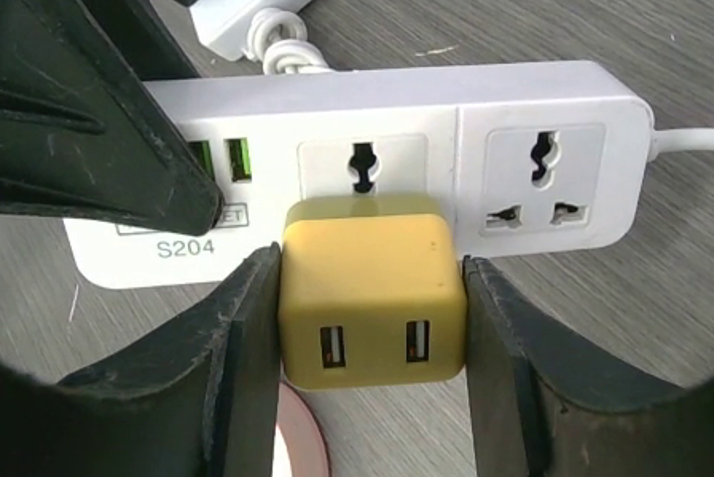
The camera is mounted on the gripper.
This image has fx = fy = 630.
Operator: Swiping on a touchscreen showing this image from the yellow plug straight over to the white power strip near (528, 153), would the swipe go left or right?
Robot: right
Operator: Cutting a strip off one side of this photo to lose the yellow plug but keep the white power strip, which side should I cut, right or left?
Robot: left
Operator: Sweeping a ruler's edge top-to-bottom across the picture, which object does it meet first, the white power strip or the yellow plug?
Robot: the white power strip
